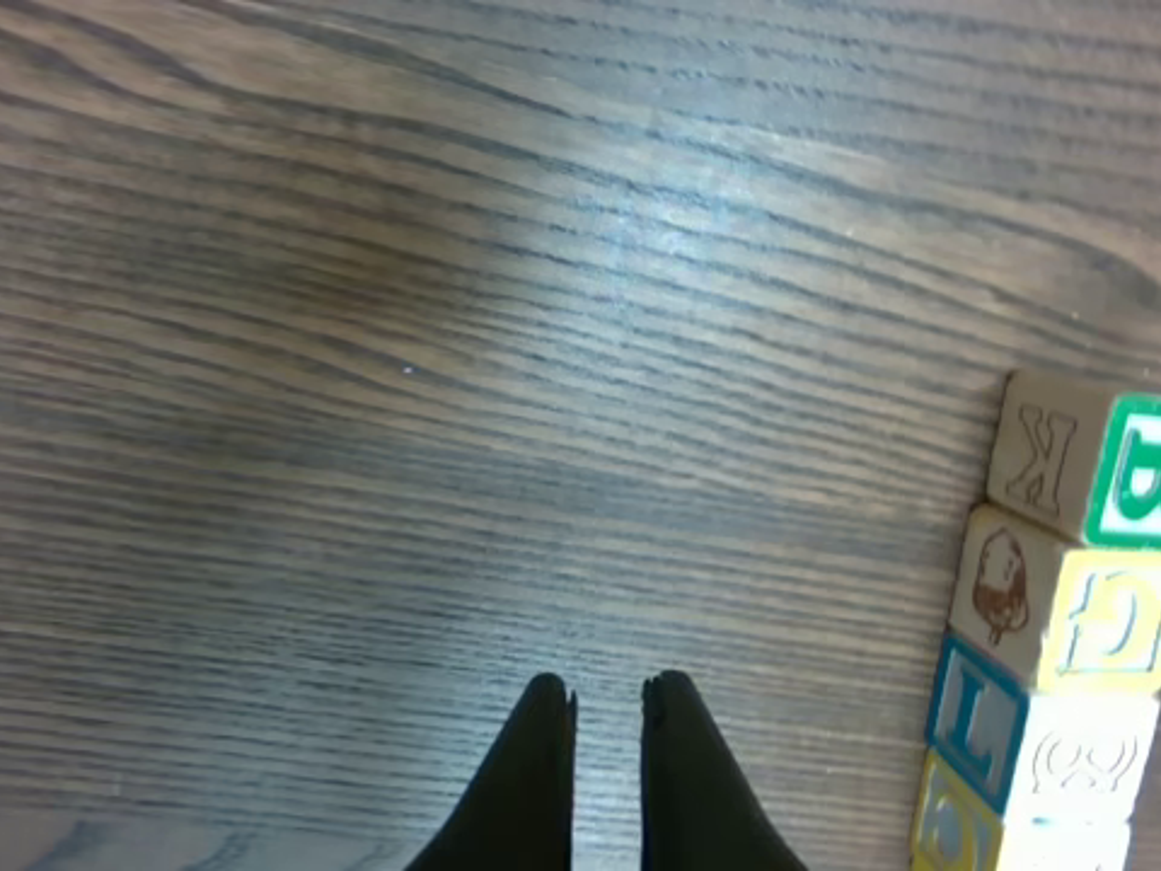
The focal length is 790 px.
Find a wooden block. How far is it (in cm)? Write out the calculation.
Location: (1113, 460)
Edge pixels: (1102, 546), (1126, 393)
Span in pixels = √((1126 − 1102)² + (546 − 393)²) = 155 px
Physical span ≈ 2.9 cm
Depth = focal length × physical span ÷ span in pixels = 790 × 2.9 ÷ 155 = 14.8 cm
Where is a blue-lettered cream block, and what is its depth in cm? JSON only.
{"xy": [1048, 751], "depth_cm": 15.8}
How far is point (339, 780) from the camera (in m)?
0.169
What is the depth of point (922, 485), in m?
0.174
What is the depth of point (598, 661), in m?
0.172
